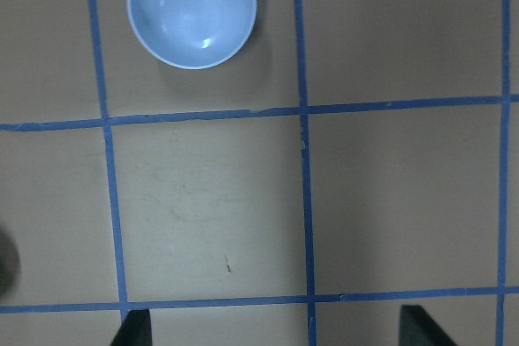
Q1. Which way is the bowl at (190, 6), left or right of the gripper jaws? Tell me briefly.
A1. left

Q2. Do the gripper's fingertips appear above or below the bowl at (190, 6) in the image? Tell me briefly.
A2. In the image, the gripper's fingertips are below the bowl at (190, 6).

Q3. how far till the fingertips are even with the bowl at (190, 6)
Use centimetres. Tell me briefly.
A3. Still 33.6 centimetres.

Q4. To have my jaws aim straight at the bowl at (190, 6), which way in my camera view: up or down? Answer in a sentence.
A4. It's up.

